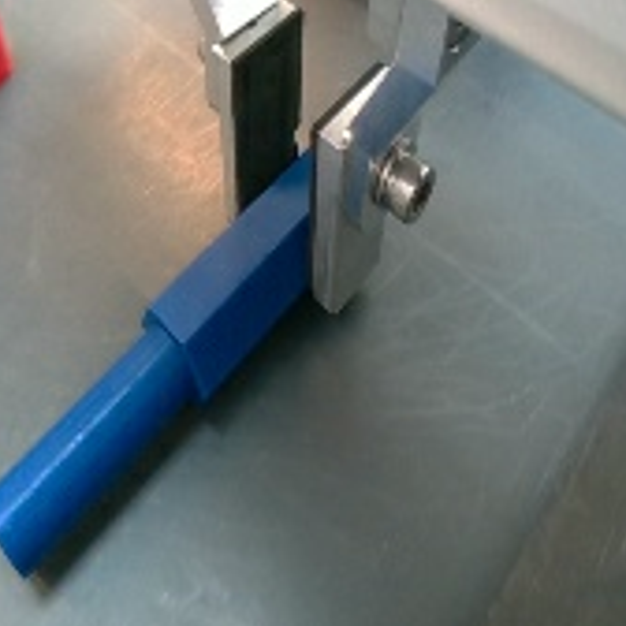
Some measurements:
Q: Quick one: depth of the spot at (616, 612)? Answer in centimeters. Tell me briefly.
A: Somewhere near 9.5 centimeters.
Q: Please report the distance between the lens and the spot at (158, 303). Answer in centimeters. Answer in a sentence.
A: It's 13.3 centimeters away.
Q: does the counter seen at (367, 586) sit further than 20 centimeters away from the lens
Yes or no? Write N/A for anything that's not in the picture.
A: no
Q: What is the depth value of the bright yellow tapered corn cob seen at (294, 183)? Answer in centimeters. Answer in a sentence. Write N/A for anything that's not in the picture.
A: N/A
